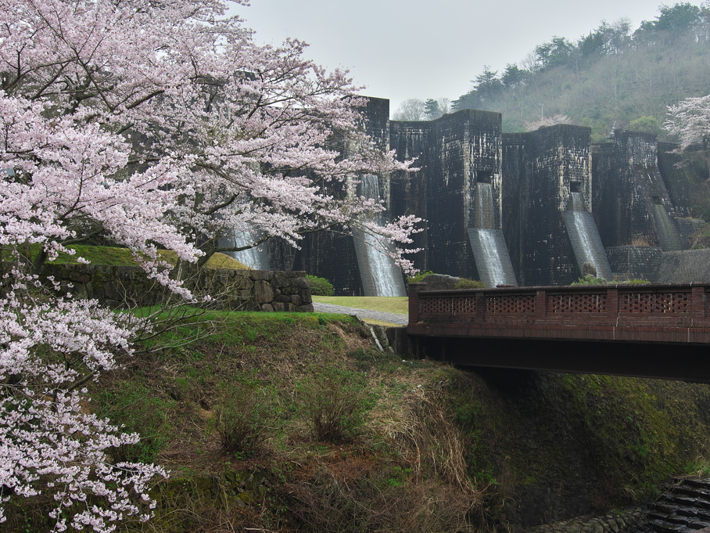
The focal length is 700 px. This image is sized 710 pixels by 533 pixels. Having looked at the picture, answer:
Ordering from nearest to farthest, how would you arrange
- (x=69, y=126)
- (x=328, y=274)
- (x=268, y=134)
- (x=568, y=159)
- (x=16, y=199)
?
(x=16, y=199) → (x=69, y=126) → (x=268, y=134) → (x=328, y=274) → (x=568, y=159)

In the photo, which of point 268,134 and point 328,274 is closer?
point 268,134

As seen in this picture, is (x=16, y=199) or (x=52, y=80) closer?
(x=16, y=199)

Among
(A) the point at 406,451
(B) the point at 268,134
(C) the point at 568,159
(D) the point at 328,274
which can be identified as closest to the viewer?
(A) the point at 406,451

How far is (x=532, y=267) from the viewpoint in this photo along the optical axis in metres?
34.8

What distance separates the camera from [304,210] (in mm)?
14728

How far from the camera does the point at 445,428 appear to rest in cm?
1223

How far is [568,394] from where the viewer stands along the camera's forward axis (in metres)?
16.5

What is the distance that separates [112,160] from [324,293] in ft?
57.3

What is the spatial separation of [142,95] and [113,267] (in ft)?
10.4

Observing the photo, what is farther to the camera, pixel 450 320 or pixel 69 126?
pixel 450 320

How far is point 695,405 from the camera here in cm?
1906

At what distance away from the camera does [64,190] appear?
6953 millimetres

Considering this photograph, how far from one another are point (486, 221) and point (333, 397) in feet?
75.3

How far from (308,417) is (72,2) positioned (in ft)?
26.1

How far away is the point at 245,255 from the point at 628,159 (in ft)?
73.5

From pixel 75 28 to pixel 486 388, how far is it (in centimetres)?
1032

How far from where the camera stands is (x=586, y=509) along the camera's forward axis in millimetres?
14387

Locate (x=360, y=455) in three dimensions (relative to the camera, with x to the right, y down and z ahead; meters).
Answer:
(0.07, 2.79, 10.30)

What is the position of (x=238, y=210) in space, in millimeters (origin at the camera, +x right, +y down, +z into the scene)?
(-2488, -1181, 14779)

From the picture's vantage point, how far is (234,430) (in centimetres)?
920

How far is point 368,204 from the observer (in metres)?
17.7

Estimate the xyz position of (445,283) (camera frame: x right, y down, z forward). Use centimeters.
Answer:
(285, 54, 2212)
